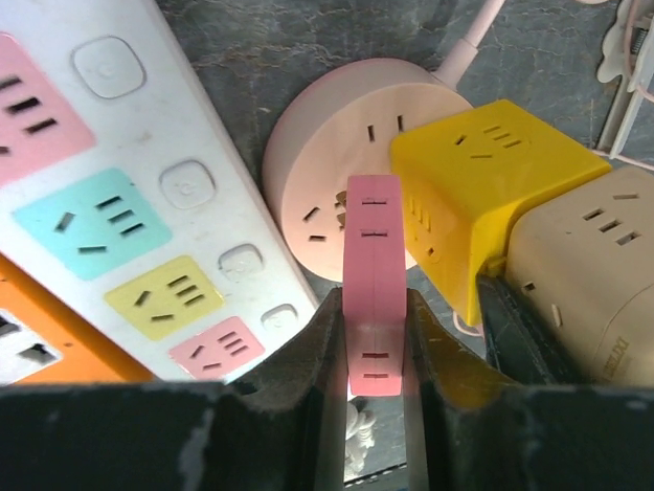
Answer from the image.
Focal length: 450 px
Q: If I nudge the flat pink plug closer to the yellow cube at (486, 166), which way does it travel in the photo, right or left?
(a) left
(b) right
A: (b) right
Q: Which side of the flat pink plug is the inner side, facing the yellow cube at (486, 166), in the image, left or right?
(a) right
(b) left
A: (a) right
